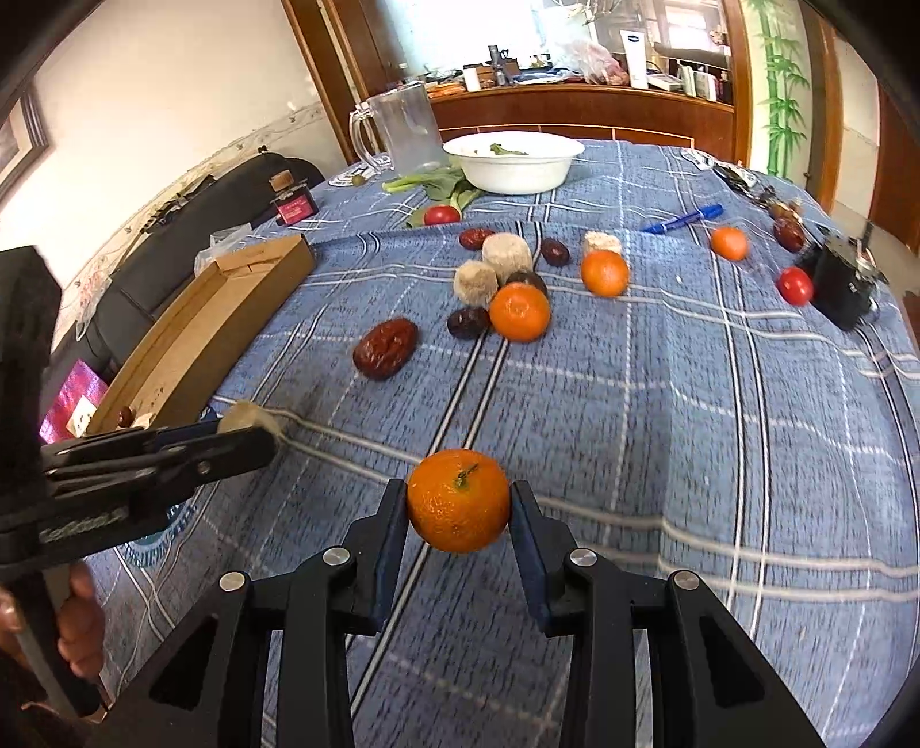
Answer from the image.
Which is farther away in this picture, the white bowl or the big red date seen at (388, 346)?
The white bowl

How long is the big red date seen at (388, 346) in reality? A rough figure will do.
4 cm

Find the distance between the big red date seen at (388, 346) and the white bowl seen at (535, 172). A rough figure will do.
24 cm

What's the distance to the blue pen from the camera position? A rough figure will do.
24 cm

